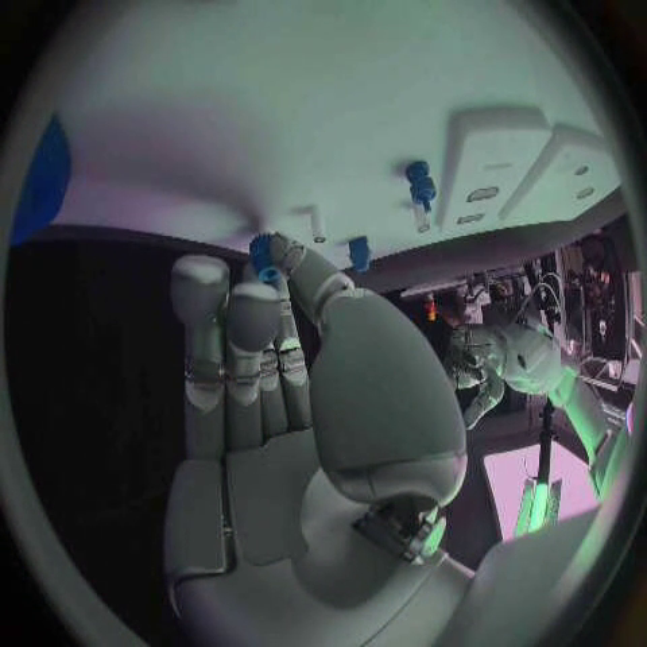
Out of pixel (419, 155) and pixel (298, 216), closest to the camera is pixel (419, 155).
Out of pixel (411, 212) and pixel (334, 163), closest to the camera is pixel (334, 163).
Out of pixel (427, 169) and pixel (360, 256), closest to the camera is pixel (427, 169).
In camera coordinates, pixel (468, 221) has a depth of 12.0 centimetres.
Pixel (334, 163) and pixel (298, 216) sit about 4.7 centimetres from each other.
